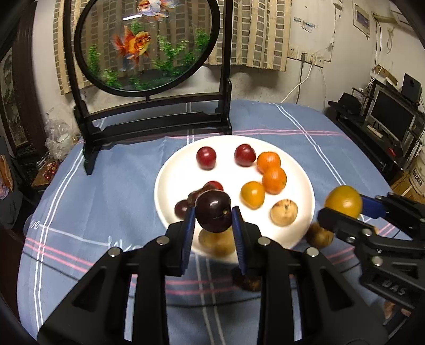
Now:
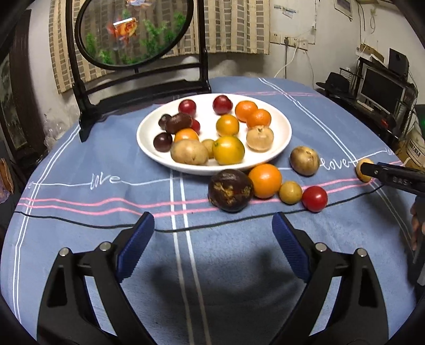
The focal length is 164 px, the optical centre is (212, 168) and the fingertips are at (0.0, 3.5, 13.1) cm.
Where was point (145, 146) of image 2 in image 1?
[164, 213]
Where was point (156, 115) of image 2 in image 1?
[172, 165]
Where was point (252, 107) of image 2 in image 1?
[275, 160]
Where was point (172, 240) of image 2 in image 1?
[202, 315]
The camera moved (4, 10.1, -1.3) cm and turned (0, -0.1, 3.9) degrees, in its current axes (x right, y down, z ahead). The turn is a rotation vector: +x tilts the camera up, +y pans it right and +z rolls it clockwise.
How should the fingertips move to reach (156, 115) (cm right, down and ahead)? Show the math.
Match in image 1: (172, 165)
Lens distortion: too large to triangulate
Depth by eye ≈ 29.8 cm
Right of the camera ≈ -11.0 cm
Down from the camera ≈ -10.4 cm
Offset = (right, down, depth) − fingertips = (-11.0, -10.4, 29.8) − (0.0, 3.5, 13.1) = (-11.0, -13.9, 16.7) cm
Would the fingertips close on that exact spot? no
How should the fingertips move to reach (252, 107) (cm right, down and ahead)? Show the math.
Match in image 1: (275, 160)
Lens distortion: too large to triangulate
Depth by eye ≈ 28.1 cm
Right of the camera ≈ 7.4 cm
Down from the camera ≈ -11.3 cm
Offset = (right, down, depth) − fingertips = (7.4, -11.3, 28.1) − (0.0, 3.5, 13.1) = (7.4, -14.8, 15.0) cm
Would the fingertips close on that exact spot? no
